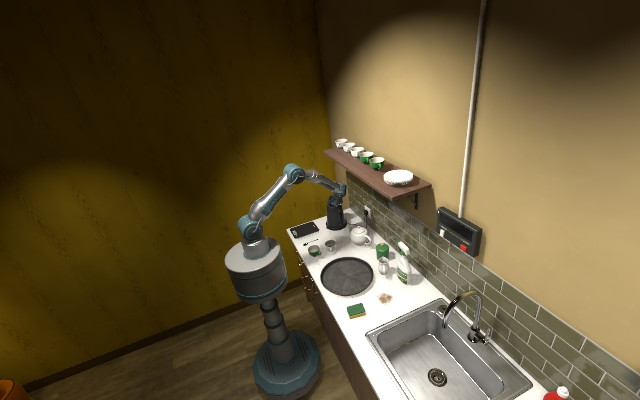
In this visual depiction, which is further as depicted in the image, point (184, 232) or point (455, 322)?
point (184, 232)

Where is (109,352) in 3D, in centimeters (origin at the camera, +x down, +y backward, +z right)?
(138.4, -260.1, -191.1)

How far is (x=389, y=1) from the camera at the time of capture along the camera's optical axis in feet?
4.456

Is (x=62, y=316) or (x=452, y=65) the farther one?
(x=62, y=316)

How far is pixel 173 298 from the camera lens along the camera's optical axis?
8.639ft

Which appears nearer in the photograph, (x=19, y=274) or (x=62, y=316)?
(x=19, y=274)

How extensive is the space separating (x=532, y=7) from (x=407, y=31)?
1.880 ft

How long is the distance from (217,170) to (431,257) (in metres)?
1.713

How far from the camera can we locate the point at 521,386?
119.1 centimetres

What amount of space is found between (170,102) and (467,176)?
1.944 meters

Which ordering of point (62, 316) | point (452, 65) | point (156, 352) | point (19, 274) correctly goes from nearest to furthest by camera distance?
point (452, 65)
point (19, 274)
point (62, 316)
point (156, 352)

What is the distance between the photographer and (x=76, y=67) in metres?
1.756

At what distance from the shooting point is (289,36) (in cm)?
212.0

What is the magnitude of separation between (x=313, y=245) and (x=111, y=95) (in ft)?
5.530

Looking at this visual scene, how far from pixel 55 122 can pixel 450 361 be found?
2731mm

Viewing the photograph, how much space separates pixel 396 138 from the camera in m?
1.635

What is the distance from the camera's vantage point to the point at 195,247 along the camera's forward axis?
2.513 metres

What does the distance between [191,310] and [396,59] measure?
273.6 centimetres

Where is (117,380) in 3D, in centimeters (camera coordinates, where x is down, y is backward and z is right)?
(154.8, -245.8, -173.7)

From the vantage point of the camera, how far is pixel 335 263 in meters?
2.009

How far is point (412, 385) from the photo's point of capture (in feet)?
4.635

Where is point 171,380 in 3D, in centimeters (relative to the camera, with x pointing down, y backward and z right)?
(150.5, -239.0, -123.8)

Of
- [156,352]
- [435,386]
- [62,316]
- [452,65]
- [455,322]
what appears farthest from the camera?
[156,352]
